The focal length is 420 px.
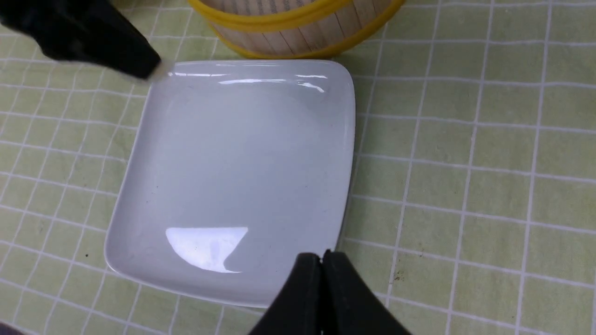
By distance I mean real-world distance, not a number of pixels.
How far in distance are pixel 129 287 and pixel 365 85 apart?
0.31 metres

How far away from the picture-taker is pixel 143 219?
433 mm

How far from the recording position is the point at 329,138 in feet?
1.28

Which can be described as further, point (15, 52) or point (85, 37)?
point (15, 52)

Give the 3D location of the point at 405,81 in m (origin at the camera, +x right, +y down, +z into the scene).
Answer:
(0.090, -0.087, 0.390)

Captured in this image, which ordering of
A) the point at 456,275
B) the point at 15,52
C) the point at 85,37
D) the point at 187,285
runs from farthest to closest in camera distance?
1. the point at 15,52
2. the point at 187,285
3. the point at 456,275
4. the point at 85,37

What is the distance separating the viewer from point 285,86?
42.2cm

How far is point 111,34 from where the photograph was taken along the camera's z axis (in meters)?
0.26

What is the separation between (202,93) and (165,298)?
213 millimetres

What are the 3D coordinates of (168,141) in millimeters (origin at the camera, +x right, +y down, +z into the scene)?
(-149, -36, 453)

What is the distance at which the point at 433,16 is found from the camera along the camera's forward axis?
40.1 centimetres

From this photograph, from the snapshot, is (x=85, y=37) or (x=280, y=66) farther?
(x=280, y=66)

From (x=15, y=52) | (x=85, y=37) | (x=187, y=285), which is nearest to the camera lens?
(x=85, y=37)

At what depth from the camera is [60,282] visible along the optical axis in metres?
0.45

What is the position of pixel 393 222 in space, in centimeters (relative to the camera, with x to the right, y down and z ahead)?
(7.3, 4.0, 35.7)

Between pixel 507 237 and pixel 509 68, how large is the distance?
0.14 meters

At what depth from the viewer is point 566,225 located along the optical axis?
0.32m

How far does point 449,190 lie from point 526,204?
0.188ft

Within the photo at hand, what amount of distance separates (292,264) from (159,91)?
0.24m

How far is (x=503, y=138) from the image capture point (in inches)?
13.67

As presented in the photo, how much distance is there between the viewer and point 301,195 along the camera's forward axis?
15.22 inches

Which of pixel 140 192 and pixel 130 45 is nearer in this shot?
pixel 130 45

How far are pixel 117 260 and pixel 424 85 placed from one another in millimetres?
335
